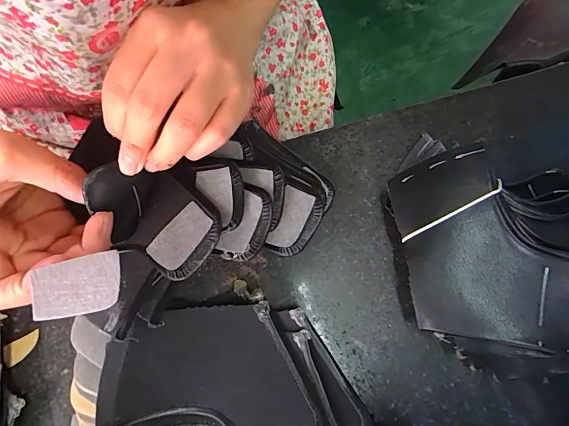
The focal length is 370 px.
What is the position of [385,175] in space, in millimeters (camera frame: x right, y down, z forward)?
(76, -28, 275)

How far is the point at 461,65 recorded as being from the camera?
113.0 cm

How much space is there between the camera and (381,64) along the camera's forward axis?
118.5cm

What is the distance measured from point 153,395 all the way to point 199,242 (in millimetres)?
96

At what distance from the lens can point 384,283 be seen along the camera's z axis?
10.15 inches

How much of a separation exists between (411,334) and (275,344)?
94mm

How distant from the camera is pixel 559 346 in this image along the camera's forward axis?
7.92 inches

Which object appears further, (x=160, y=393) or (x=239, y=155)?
(x=239, y=155)

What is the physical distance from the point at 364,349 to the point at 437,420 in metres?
0.063

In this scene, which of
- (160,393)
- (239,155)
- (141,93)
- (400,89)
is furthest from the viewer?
(400,89)

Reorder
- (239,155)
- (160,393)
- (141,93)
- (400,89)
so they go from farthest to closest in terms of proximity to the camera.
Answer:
(400,89)
(239,155)
(160,393)
(141,93)

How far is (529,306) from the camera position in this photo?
0.210m

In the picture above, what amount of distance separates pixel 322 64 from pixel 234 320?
28.8cm

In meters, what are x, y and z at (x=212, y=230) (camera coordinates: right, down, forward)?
(-0.044, 0.011, 0.224)

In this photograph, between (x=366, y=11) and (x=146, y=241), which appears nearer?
(x=146, y=241)

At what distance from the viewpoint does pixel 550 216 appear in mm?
239

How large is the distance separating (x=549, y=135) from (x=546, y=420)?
0.664 ft

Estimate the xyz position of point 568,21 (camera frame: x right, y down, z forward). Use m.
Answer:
(0.301, -0.204, 0.388)

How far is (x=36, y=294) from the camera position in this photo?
0.594 feet

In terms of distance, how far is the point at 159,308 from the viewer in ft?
0.766

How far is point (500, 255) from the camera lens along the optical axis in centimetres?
22.0

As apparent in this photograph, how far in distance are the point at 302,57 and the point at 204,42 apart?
0.240 meters

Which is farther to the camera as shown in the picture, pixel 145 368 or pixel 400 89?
pixel 400 89
